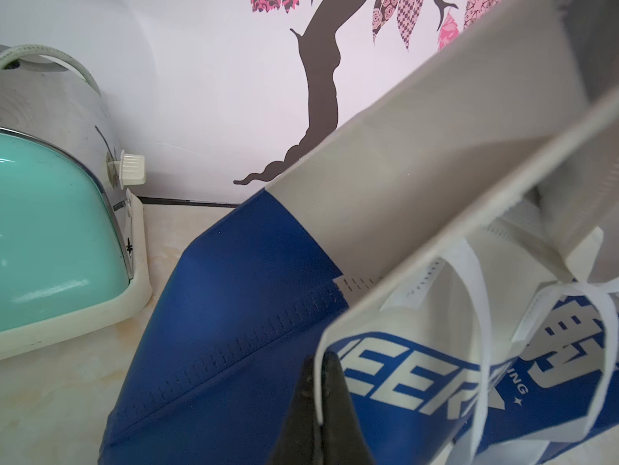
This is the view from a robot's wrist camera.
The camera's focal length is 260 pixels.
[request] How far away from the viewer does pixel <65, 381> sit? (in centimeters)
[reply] 23.3
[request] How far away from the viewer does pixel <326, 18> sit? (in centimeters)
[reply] 33.5
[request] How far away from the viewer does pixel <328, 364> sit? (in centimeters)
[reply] 8.7
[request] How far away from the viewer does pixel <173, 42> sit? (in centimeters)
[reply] 31.5
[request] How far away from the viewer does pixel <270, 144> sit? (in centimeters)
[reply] 43.3
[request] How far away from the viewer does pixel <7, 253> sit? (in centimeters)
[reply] 18.0
